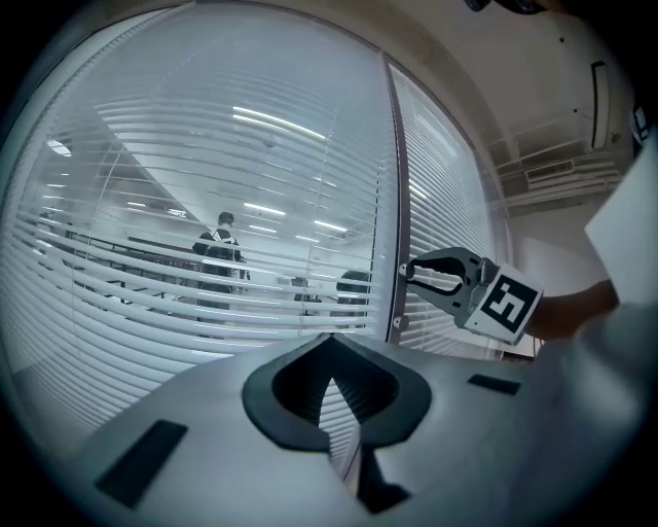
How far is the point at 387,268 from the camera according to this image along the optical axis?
0.28 metres

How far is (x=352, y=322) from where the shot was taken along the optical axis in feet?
0.84

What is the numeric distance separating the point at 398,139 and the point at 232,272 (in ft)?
1.56

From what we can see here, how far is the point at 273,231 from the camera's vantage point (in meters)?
0.21

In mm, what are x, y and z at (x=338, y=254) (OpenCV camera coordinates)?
(14, -13, 257)

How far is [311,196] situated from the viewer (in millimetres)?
238

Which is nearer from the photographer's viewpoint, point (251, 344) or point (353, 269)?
point (251, 344)

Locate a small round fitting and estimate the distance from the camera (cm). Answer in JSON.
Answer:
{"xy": [396, 322], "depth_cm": 26.9}

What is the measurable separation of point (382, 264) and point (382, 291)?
0.172 ft

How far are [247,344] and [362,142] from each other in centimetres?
42.7

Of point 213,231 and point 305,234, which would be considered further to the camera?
point 305,234

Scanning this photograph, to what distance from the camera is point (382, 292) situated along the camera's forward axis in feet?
0.92

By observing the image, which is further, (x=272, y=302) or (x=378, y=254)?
(x=378, y=254)

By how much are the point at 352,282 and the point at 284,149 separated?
0.25m

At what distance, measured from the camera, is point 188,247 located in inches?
6.34

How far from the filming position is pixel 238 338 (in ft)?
0.58

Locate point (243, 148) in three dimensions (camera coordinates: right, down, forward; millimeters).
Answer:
(-134, -176, 189)

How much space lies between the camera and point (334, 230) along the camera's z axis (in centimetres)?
25.5
